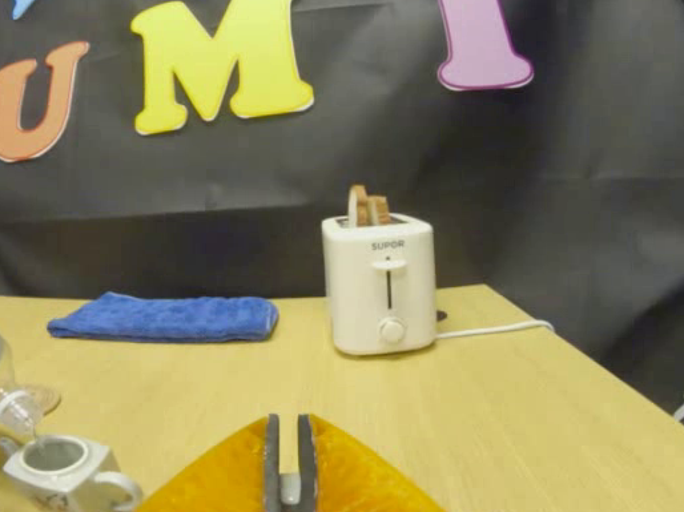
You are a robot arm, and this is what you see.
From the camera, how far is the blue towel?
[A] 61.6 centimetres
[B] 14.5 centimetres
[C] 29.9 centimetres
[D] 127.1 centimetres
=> A
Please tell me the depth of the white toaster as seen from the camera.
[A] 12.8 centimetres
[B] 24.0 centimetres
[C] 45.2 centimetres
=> C
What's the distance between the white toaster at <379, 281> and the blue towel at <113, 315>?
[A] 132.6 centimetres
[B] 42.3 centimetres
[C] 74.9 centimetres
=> B
